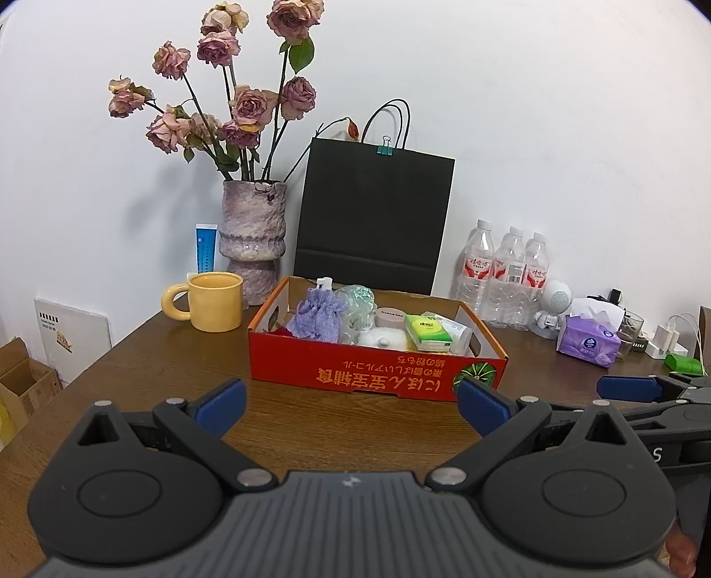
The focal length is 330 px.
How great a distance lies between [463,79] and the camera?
56.4 cm

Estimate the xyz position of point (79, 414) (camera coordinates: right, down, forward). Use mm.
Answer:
(-309, 131, 263)

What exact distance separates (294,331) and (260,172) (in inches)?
15.52

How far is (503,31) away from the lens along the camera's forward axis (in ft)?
1.674

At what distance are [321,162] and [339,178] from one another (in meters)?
0.041

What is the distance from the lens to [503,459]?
6.6 cm

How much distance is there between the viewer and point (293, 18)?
304 millimetres

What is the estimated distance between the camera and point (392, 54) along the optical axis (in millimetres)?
553

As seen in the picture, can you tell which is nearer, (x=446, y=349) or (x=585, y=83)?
(x=446, y=349)

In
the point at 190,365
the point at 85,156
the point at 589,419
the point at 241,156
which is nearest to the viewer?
the point at 589,419

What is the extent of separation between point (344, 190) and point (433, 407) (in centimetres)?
37.4

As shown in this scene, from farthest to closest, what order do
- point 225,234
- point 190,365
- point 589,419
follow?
point 225,234
point 190,365
point 589,419

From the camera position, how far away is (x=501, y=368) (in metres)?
0.391

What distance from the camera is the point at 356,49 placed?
552 millimetres

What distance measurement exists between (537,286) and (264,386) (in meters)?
0.593

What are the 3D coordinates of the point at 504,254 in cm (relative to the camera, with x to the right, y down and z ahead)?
(32.4, -9.5, 65.6)

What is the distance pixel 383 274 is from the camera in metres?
0.587

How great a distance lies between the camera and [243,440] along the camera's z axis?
0.302m

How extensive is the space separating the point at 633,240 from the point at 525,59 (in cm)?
54.5

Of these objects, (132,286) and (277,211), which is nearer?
(277,211)

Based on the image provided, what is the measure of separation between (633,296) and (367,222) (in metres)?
0.808

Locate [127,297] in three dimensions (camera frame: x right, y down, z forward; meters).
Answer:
(-0.611, -0.005, 0.753)

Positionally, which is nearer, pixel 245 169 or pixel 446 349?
pixel 446 349
